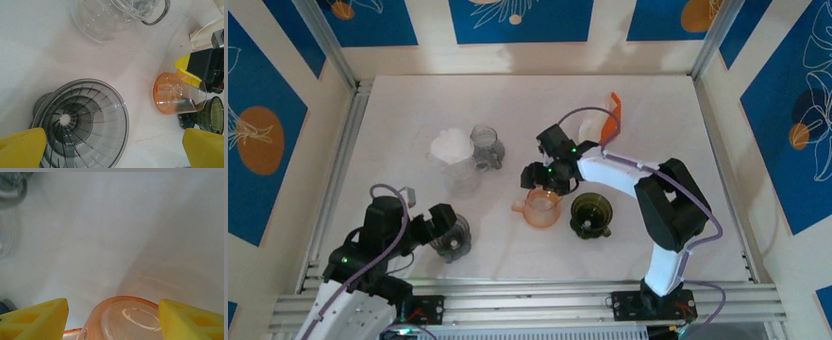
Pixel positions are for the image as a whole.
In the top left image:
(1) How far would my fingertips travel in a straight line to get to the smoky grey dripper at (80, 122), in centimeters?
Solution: The distance from the fingertips to the smoky grey dripper at (80, 122) is 11.9 centimeters.
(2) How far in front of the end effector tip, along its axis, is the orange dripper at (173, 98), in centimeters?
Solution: Only counting the approach direction, the orange dripper at (173, 98) is forward of the fingertip plane by 19.2 centimeters.
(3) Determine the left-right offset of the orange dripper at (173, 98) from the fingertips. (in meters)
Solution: Taken left-right from the claw, the orange dripper at (173, 98) is located 0.133 meters to the right.
